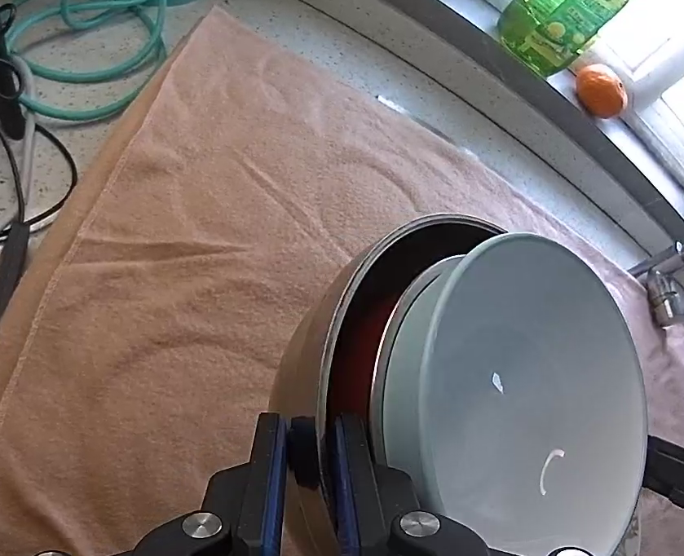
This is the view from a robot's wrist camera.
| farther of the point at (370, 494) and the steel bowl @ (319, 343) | The steel bowl @ (319, 343) |
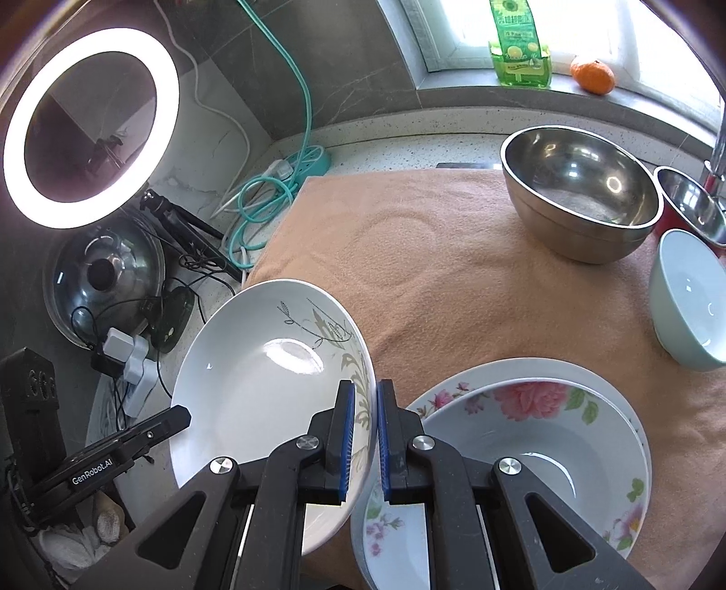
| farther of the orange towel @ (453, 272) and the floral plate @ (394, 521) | The orange towel |
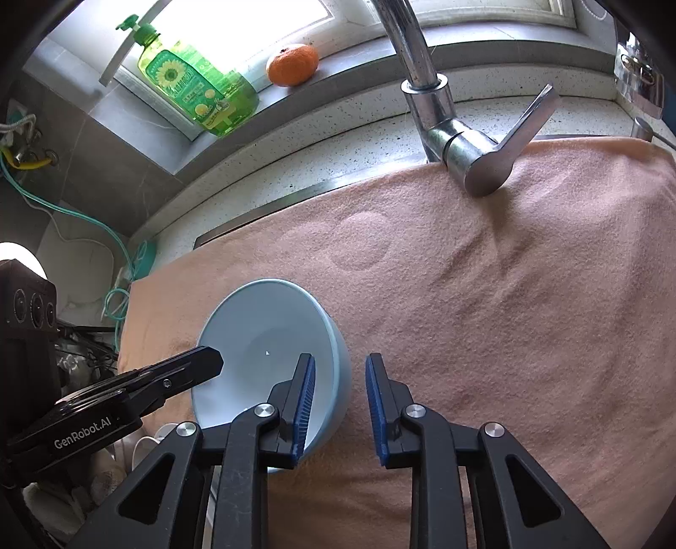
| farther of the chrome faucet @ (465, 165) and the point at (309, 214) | The point at (309, 214) |
